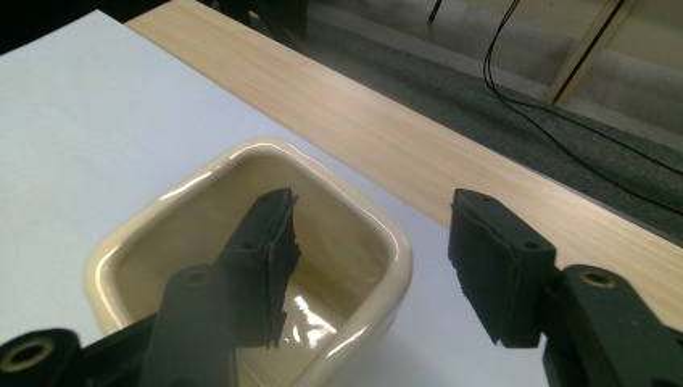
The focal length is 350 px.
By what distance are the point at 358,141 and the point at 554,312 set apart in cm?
24.9

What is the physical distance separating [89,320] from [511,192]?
0.980 ft

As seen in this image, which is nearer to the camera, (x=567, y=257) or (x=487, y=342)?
(x=487, y=342)

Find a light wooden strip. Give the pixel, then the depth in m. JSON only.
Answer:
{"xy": [387, 128], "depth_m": 0.314}

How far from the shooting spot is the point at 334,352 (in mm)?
96

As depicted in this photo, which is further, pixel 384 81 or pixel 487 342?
pixel 384 81

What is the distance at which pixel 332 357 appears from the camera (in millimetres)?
95

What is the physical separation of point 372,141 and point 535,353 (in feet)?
0.632

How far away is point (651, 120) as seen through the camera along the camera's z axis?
1.212 meters

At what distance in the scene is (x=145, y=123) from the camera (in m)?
0.285

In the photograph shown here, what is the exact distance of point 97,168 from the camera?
26.0 cm

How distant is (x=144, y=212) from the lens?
11.6 centimetres

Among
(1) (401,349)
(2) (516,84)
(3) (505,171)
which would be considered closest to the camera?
(1) (401,349)

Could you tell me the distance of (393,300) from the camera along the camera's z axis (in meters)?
0.104

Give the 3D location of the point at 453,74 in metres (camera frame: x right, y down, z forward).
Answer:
(0.433, -0.453, 1.343)

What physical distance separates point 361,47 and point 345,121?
1.250 m

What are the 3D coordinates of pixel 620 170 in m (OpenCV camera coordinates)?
(0.890, -0.072, 1.103)

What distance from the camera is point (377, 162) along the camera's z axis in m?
0.292
